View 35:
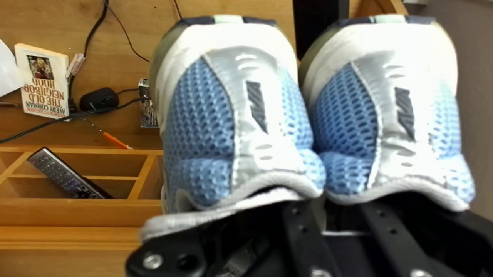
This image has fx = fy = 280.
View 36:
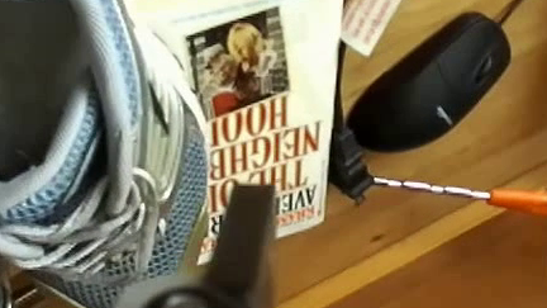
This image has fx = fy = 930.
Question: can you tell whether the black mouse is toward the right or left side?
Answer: right

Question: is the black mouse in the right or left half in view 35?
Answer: left

